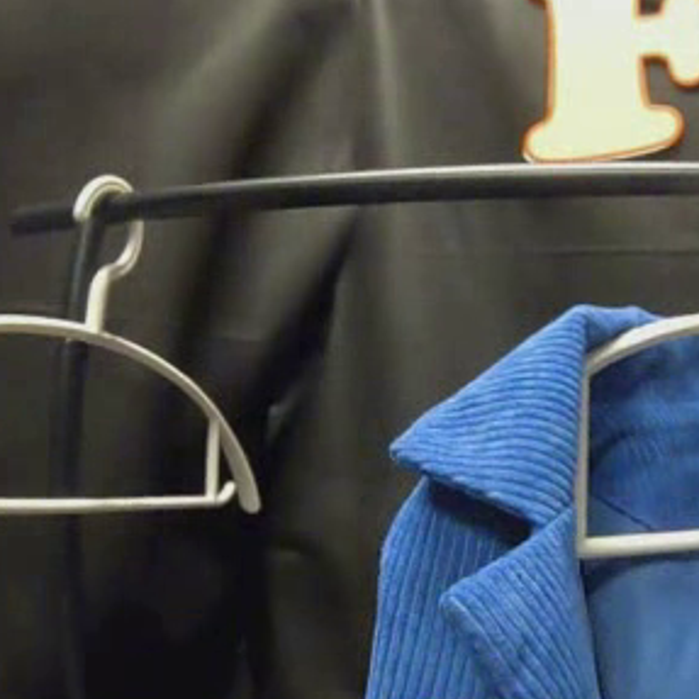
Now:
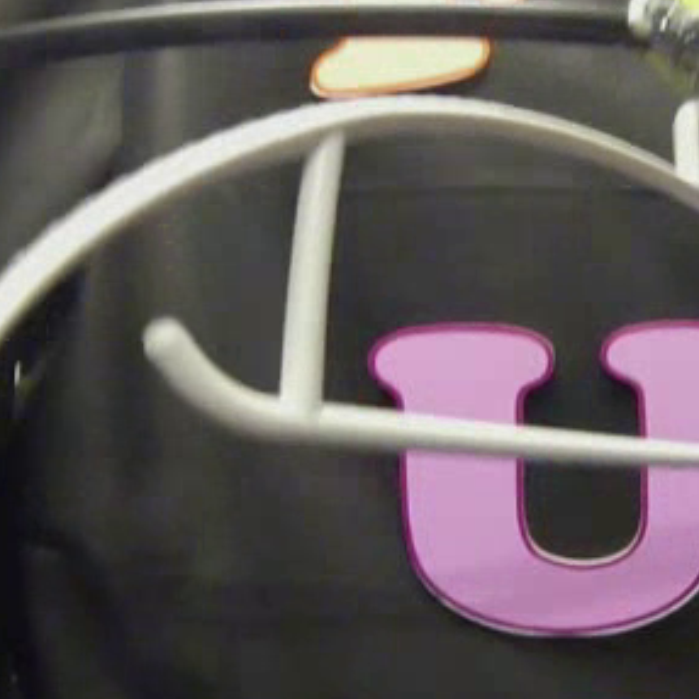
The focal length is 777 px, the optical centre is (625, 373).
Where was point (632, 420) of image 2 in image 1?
out of view
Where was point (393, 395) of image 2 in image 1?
hidden
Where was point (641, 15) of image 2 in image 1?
out of view
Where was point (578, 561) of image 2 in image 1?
out of view
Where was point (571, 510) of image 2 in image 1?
out of view
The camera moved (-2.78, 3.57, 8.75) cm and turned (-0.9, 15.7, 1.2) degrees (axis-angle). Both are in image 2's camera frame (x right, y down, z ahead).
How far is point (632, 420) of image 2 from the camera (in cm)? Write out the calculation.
Match in image 1: out of view, so can't triangulate
Estimated depth ≈ 64.5 cm
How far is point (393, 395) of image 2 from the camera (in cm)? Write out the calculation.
Match in image 1: hidden, so can't triangulate
Estimated depth ≈ 61.6 cm
